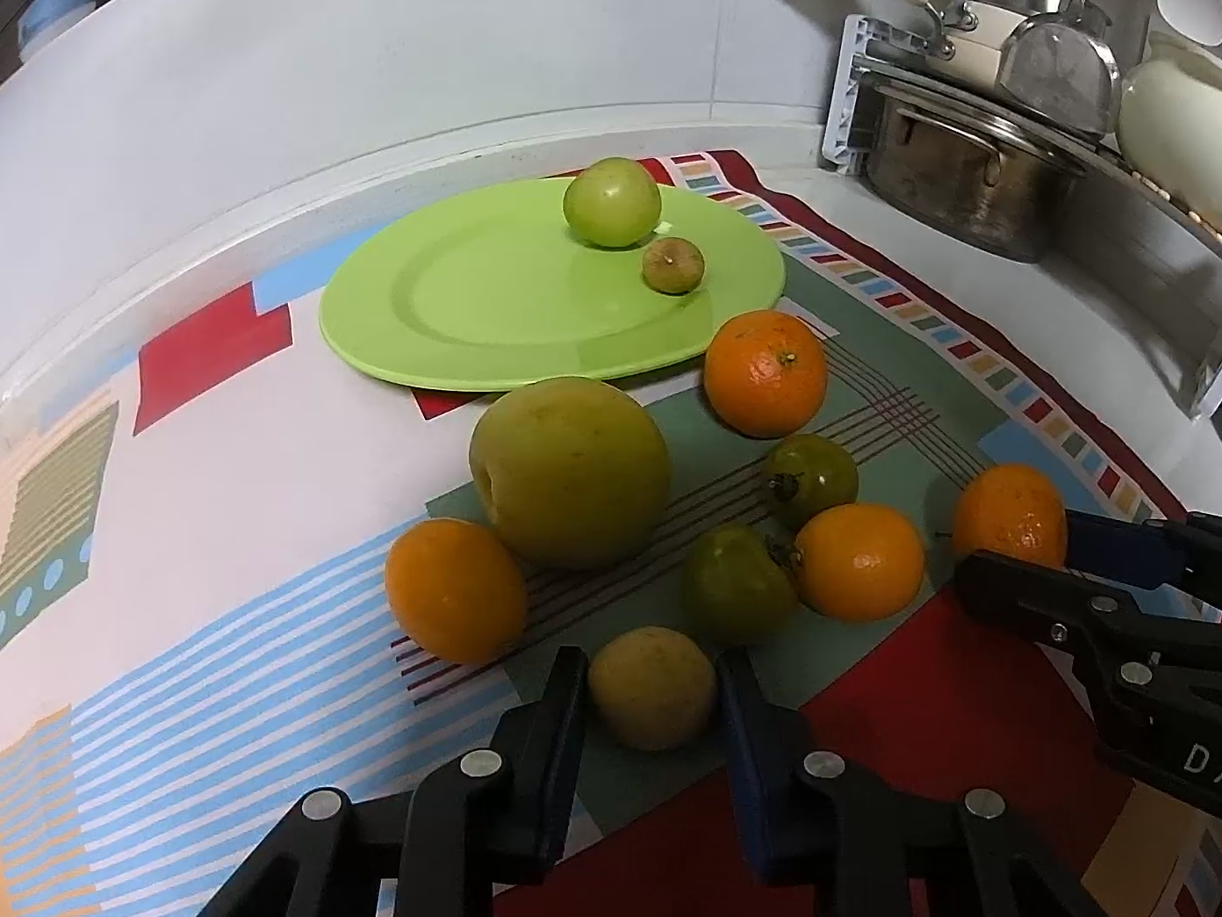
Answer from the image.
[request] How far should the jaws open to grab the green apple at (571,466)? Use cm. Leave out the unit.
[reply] 4.7
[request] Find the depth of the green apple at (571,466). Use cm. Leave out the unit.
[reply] 11.7
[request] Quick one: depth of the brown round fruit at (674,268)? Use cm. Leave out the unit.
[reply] 21.2
